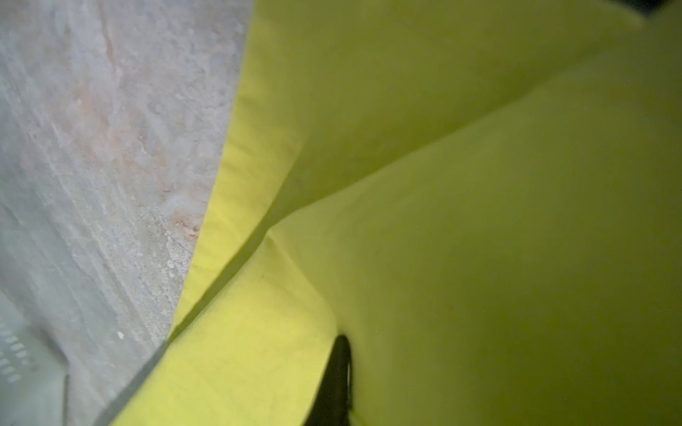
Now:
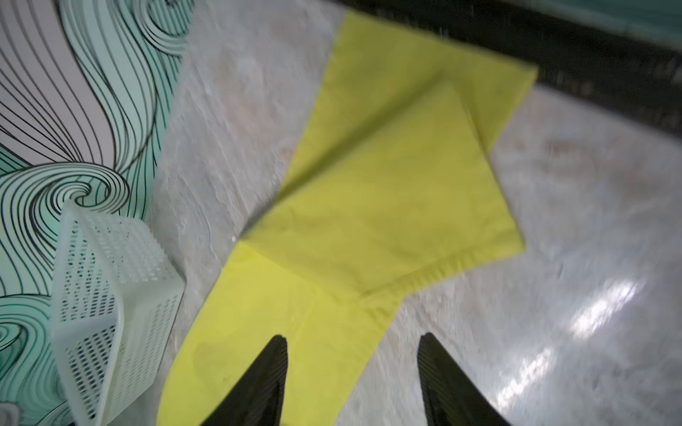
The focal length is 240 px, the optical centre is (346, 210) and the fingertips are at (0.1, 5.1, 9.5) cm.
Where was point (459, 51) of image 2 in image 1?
out of view
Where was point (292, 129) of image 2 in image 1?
[189, 178]
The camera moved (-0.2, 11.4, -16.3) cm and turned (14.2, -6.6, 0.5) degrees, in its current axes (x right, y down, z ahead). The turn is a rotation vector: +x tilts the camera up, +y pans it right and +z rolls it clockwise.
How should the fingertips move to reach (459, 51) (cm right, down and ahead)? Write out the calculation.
Same point in image 1: out of view, so can't triangulate
Estimated depth ≈ 21.4 cm
Right of the camera ≈ 10.1 cm
Down from the camera ≈ -13.3 cm
Offset = (right, down, depth) − fingertips = (10.1, -13.3, 21.4) − (0.1, 5.1, 9.5) = (10.0, -18.4, 11.9) cm
Between the fingers? no
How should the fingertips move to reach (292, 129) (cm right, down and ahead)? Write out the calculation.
Same point in image 1: (189, 178)
Lens distortion: small
Corrected for the turn = (189, 178) rotated by (-14.2, 6.6, -0.5) degrees = (226, 239)
Disparity in y = 239 − 129 = 110 px
Pixels from centre = 239 − 210 = 29 px
Depth = (focal length × move down − pixels from centre × move ahead) / disparity = (240 × 11.4 − 29 × (-16.3)) / 110 = (2736 − (-472.7)) / 110 = 3208.7 / 110 = 29.2 cm
Right of the camera ≈ -6.6 cm
Down from the camera ≈ -9.2 cm
Offset = (right, down, depth) − fingertips = (-6.6, -9.2, 29.2) − (0.1, 5.1, 9.5) = (-6.7, -14.3, 19.7) cm
Between the fingers? no
